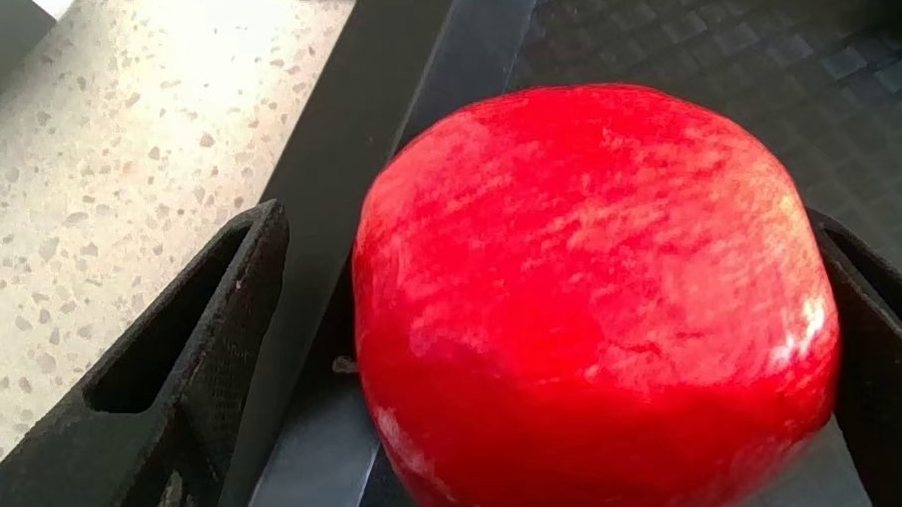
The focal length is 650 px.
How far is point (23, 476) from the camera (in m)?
0.065
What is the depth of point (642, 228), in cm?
8.5
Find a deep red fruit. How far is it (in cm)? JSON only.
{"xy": [593, 316], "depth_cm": 8.0}
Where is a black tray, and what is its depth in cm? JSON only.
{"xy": [888, 119], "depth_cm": 17.3}
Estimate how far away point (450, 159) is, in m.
0.090
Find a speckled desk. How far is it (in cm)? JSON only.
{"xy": [60, 207], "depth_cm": 18.6}
